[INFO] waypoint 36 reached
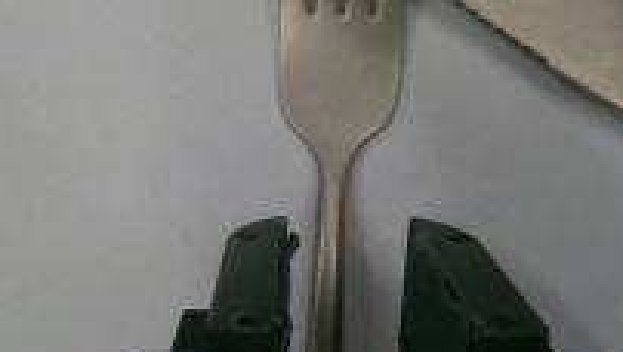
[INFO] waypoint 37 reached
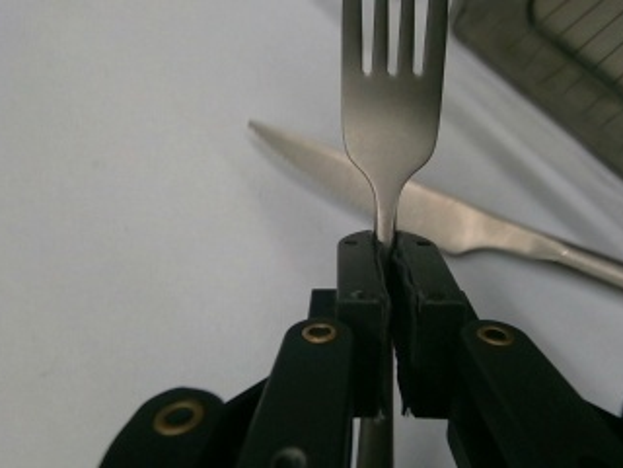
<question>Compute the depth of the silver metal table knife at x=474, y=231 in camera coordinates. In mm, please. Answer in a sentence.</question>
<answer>The depth is 156 mm.</answer>
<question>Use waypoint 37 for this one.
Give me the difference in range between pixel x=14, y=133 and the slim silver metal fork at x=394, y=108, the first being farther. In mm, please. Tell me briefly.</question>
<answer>About 101 mm.</answer>
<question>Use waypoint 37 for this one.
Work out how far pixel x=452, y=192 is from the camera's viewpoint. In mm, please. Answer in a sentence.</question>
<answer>It's roughly 163 mm from the lens.</answer>
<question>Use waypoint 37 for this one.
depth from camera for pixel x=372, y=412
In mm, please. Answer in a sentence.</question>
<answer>It's about 76 mm away.</answer>
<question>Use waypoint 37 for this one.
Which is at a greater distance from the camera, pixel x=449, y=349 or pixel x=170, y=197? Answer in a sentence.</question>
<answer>Pixel x=170, y=197 is the farther one.</answer>
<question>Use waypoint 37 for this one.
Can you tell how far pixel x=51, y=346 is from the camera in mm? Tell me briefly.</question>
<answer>Maybe 164 mm.</answer>
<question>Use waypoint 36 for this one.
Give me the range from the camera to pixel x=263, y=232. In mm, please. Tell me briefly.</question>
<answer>Depth: 95 mm.</answer>
